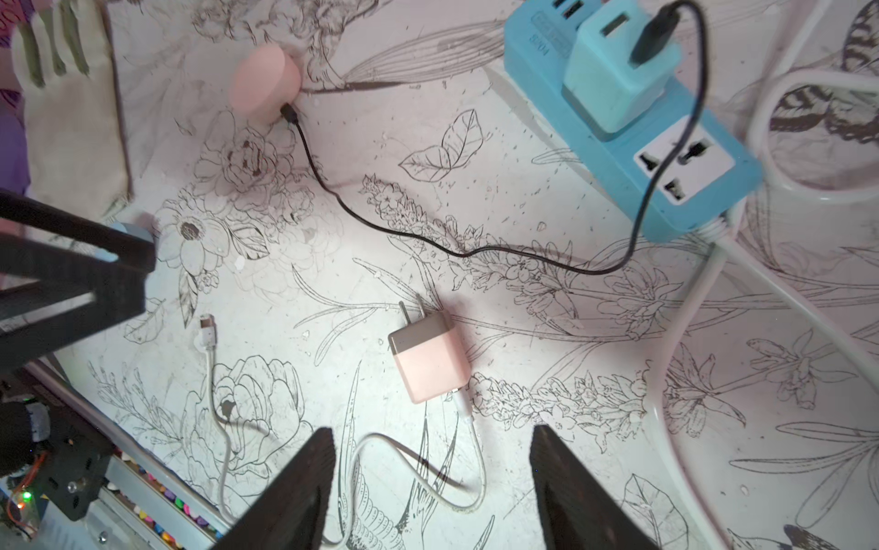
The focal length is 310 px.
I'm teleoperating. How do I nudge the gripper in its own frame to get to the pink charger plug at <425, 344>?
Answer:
0.5 centimetres left; 3.7 centimetres down; 9.0 centimetres forward
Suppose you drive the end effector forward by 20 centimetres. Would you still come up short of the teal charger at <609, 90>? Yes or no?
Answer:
no
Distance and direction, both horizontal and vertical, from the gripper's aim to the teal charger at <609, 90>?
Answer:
7.8 centimetres right; 9.3 centimetres up
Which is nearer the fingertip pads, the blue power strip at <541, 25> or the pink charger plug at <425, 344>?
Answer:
the pink charger plug
